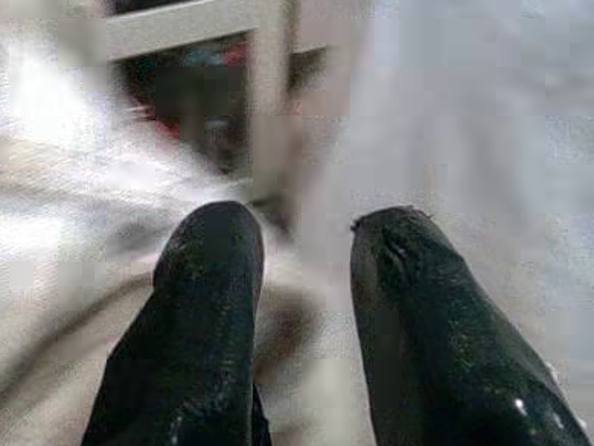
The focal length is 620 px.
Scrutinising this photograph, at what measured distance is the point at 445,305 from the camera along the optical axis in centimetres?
7.0

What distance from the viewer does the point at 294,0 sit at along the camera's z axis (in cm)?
99.0

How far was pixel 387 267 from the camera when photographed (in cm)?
7.9

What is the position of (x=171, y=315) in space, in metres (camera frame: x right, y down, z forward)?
(-0.014, 0.010, 0.069)

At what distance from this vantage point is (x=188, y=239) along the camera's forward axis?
83mm

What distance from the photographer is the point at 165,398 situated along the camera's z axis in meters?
0.061

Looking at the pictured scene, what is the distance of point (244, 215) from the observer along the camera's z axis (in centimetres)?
9.4

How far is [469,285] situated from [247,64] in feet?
3.239

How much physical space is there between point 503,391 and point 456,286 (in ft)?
0.047

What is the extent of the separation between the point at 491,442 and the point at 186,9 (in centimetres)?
94.1

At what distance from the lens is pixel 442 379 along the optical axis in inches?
2.50

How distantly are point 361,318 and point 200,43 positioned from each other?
0.951 metres

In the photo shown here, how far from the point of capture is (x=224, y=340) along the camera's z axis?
67 mm

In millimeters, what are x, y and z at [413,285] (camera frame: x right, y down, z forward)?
(13, 7, 74)

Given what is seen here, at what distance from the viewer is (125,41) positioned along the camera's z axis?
2.943 ft

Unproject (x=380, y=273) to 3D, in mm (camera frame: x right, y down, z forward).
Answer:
(11, 6, 81)
